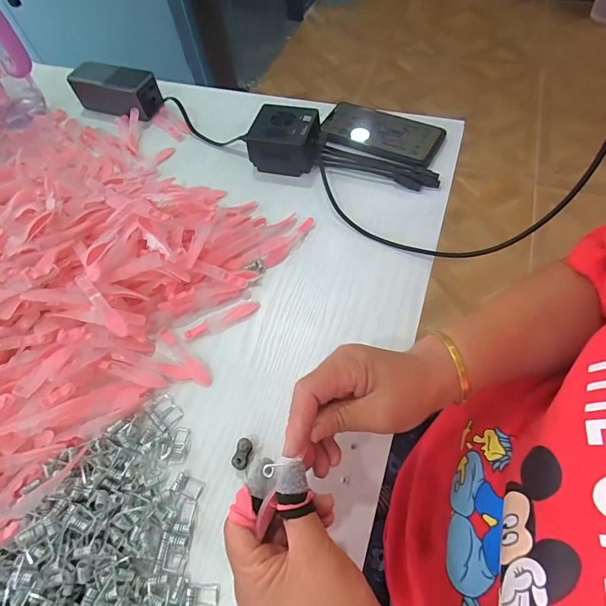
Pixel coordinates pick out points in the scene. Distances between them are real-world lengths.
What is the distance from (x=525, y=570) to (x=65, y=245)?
1.507ft

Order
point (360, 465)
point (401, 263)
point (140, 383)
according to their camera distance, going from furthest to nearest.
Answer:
point (401, 263), point (140, 383), point (360, 465)

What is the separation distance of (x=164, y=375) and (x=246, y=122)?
1.214 ft

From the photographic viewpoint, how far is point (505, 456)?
0.30m

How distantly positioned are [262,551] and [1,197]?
0.48 meters

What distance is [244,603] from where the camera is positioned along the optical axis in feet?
0.67

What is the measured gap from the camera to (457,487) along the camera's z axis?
32.0 cm

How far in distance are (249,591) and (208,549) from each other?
0.10 metres

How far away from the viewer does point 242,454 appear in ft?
0.99

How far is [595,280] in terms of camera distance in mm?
296

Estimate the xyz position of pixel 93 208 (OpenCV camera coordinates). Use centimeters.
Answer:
(-23.0, -10.3, 41.1)

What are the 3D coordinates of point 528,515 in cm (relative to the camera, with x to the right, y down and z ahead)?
(14.0, 13.2, 23.2)

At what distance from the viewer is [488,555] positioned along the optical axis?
0.27 meters

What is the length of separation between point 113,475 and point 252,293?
0.20 meters

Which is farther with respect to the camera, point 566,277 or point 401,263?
point 401,263

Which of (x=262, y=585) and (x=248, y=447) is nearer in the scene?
(x=262, y=585)

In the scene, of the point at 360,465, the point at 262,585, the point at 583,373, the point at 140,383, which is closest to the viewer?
the point at 262,585

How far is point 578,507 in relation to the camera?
0.20 m

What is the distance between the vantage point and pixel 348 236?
1.392 feet

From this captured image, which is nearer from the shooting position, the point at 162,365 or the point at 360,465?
the point at 360,465

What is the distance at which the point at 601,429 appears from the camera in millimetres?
214

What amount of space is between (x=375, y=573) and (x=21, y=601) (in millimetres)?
318

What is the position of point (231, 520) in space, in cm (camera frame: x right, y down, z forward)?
(-4.4, 13.2, 22.8)
